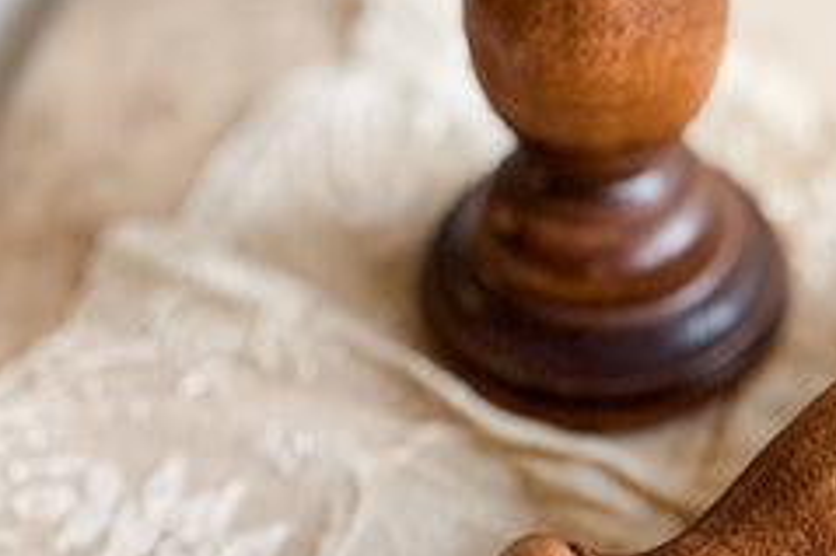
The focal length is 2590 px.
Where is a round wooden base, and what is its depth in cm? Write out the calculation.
Position in the image: (603, 288)
Opposite edges: (424, 295), (785, 284)
Size in the image = sqrt((785 - 424)^2 + (295 - 284)^2) = 361 px
Real size: about 5.6 cm
Distance = focal length * real size / size in the image = 2590 * 5.6 / 361 = 40.2 cm
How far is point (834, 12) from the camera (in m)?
0.501
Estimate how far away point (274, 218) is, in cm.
44.0
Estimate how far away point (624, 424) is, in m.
0.400
